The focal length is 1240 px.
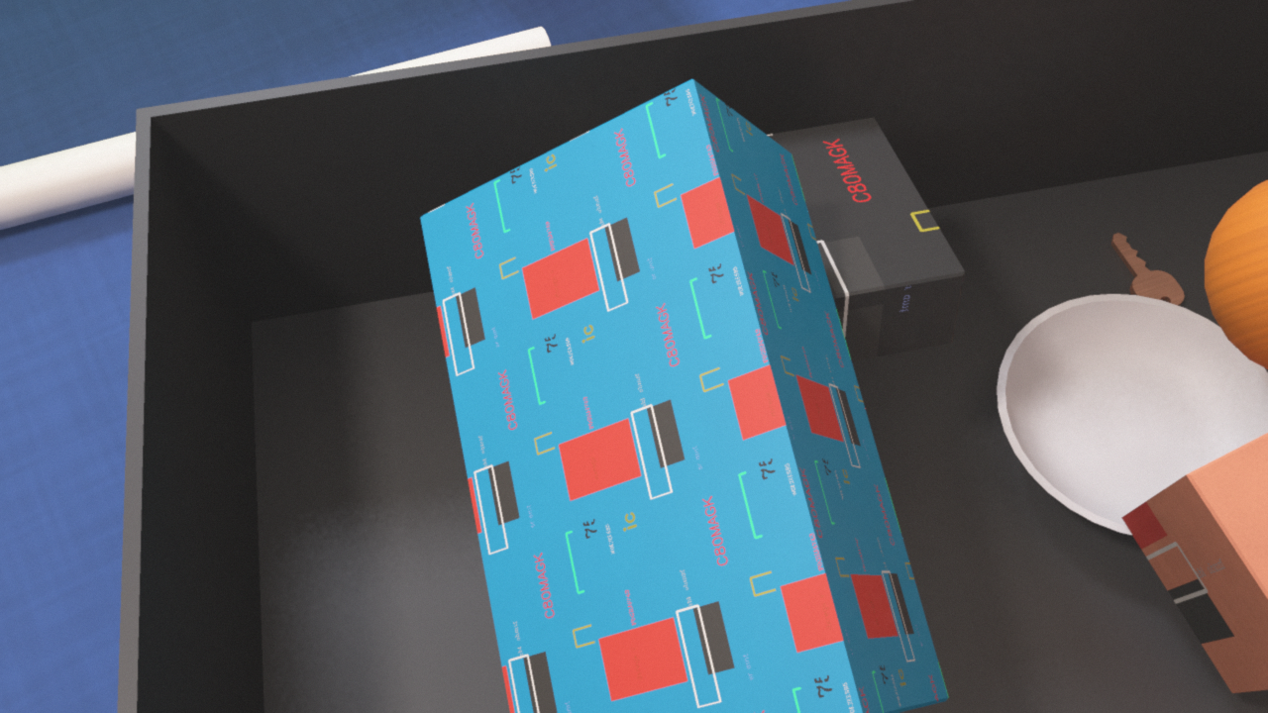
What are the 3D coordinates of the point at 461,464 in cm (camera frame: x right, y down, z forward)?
(-6.4, 4.0, 46.3)

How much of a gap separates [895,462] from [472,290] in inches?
7.48

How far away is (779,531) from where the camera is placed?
28.9cm

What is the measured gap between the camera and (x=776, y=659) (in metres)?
0.284

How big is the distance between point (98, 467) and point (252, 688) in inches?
4.76

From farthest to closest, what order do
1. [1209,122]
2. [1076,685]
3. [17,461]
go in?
[1209,122] > [17,461] > [1076,685]

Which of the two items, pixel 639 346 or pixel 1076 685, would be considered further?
pixel 1076 685

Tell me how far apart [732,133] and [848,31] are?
0.396 feet

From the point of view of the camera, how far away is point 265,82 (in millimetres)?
578

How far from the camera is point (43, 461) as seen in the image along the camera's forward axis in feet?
1.544

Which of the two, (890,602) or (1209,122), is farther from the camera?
(1209,122)

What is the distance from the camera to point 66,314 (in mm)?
508

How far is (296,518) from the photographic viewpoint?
17.81 inches

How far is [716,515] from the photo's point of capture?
0.975 feet

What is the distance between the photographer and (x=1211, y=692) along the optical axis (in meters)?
0.411

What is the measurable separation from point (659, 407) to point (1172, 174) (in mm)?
328

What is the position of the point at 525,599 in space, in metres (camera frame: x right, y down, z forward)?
(-0.028, 0.063, 0.321)
